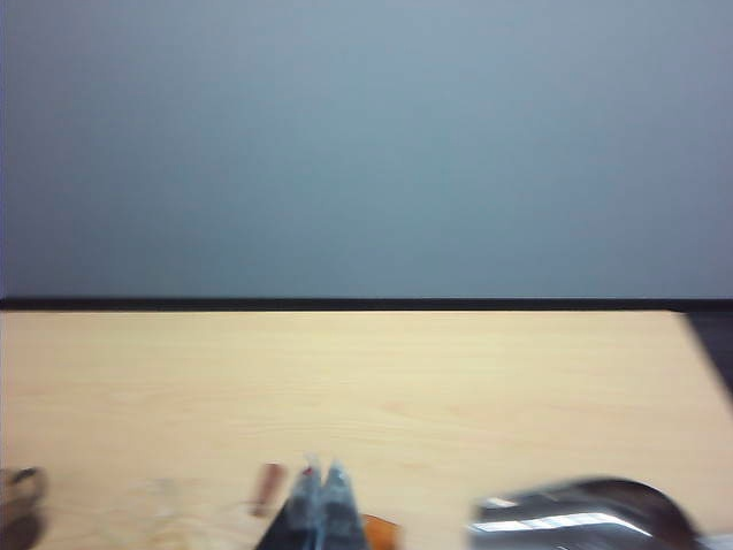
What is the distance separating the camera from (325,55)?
602mm

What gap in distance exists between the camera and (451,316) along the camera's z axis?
72.3 centimetres

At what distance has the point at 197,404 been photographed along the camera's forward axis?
628 millimetres

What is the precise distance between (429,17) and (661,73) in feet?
0.86

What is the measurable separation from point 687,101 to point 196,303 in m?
0.71

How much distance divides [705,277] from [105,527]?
0.74 metres

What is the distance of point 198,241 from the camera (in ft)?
2.49

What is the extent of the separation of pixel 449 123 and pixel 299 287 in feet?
1.04

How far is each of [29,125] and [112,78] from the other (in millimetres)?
151

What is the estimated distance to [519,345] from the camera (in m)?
0.65

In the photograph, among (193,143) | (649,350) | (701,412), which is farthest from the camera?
(193,143)

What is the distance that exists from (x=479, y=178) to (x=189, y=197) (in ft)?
1.29

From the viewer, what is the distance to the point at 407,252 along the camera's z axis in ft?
2.35

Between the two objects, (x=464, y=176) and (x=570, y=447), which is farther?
(x=464, y=176)

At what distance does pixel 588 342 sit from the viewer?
2.100 feet

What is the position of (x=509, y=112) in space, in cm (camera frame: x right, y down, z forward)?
(16.7, -19.1, 61.2)

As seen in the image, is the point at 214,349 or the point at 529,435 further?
the point at 214,349

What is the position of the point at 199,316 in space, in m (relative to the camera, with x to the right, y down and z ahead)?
(-0.255, 0.064, 0.805)

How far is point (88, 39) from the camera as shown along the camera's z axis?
2.084 ft

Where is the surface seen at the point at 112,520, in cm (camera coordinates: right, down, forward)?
(-24.0, 23.2, 50.1)

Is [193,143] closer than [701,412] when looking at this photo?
No

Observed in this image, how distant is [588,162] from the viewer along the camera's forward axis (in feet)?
2.06

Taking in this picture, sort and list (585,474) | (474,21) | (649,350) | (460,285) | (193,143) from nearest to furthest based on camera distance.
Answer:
(585,474), (474,21), (649,350), (193,143), (460,285)
